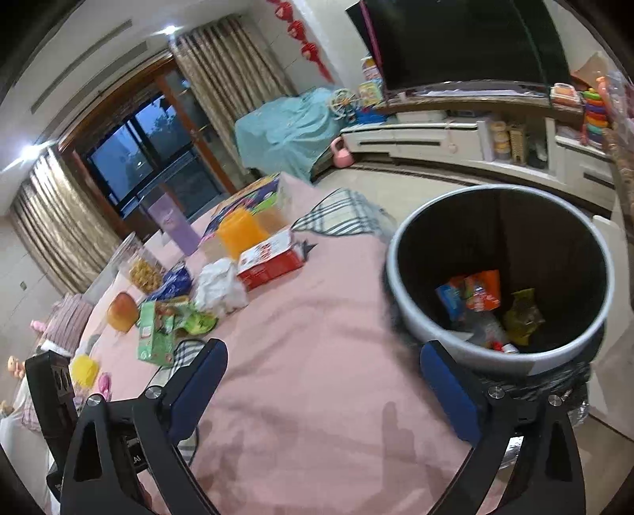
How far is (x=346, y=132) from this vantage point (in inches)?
65.14

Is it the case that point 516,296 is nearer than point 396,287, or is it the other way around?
point 396,287

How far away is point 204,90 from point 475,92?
2421mm

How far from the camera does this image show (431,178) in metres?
1.241

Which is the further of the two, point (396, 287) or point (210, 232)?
point (210, 232)

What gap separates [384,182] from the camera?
4.736 feet

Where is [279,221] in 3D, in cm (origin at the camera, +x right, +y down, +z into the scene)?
(-7.2, -8.5, 39.9)

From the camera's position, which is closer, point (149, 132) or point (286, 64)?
point (286, 64)

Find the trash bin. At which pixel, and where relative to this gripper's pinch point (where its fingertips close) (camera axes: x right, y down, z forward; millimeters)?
(404, 313), offset (54, -9, 26)

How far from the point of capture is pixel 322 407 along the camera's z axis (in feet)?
0.529

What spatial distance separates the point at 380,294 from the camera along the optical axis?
20.5cm

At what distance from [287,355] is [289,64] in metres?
2.861

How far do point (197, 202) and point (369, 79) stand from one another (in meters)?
3.158

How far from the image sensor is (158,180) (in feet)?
9.901

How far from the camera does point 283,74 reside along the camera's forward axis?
208.6 cm

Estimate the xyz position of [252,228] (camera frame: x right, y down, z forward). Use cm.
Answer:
(-10.1, -6.2, 33.8)

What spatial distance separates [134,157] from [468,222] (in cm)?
428.5

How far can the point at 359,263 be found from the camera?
0.825 feet
